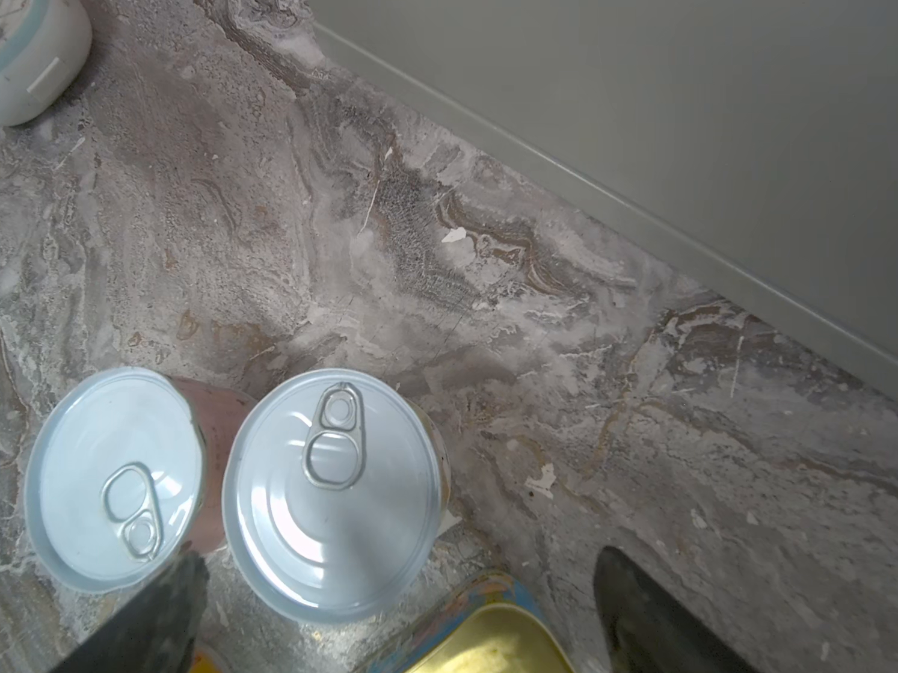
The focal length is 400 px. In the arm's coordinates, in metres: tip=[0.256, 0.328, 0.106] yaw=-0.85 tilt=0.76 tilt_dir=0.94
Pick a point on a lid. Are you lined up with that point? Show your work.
Lid: pixel (330, 497)
Going straight down, the gripper lands at: (412, 542)
Error right in the picture ≈ -0.028 m
Error up in the picture ≈ 0.012 m
Picture right, in the arm's axes = (cos(yaw), sin(yaw)) = (cos(-0.85), sin(-0.85)) = (0.660, -0.751)
Picture up, in the arm's axes = (-sin(yaw), cos(yaw)) = (0.751, 0.660)
Move = error right · picture right + error up · picture up = -0.028 · (0.660, -0.751) + 0.012 · (0.751, 0.660) = (-0.009, 0.029) m
New position = tip + move = (0.256, 0.328) + (-0.009, 0.029) = (0.247, 0.357) m
Length of the move = √((-0.009)² + 0.029²) = 0.030 m
Lined up (within 0.02 m)? 0.030 ≥ 0.02, so no
